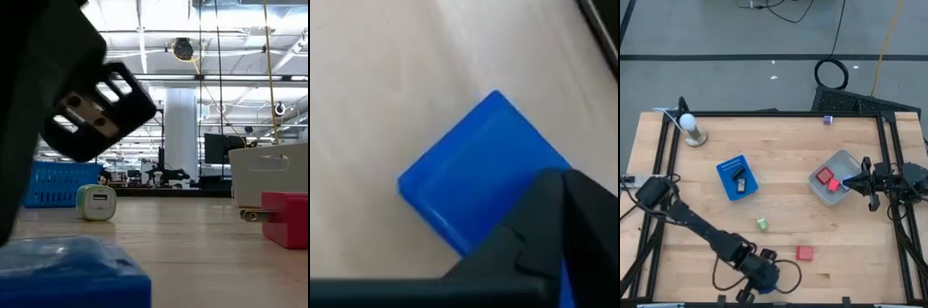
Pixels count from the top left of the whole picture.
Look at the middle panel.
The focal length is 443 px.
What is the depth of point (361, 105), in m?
0.110
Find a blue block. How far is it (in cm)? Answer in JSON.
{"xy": [466, 177], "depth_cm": 10.3}
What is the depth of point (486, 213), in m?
0.101
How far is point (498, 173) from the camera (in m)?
0.104
